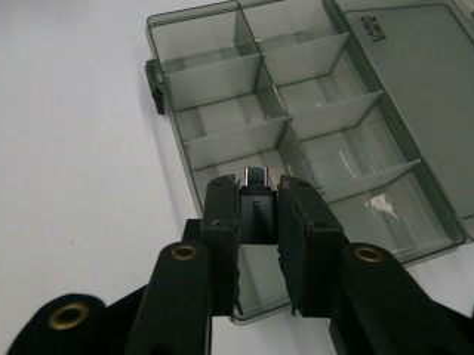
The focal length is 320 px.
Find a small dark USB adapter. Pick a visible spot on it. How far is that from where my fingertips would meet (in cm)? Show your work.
Where the fingertips would meet: pixel (250, 196), depth ~ 11.2 cm
Small dark USB adapter: pixel (256, 195), depth ~ 9.2 cm
Ahead = object depth - fingertip depth = 9.2 - 11.2 = -2.0 cm
Right of the fingertips ~ 0.0 cm
Down from the fingertips ~ -0.1 cm
Straight-line distance = sqrt(ahead**2 + right**2 + down**2) = sqrt((-2.0)**2 + 0.0**2 + (-0.1)**2) = 2.0 cm
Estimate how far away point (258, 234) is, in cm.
9.2
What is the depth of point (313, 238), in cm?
6.9
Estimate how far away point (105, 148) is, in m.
0.226
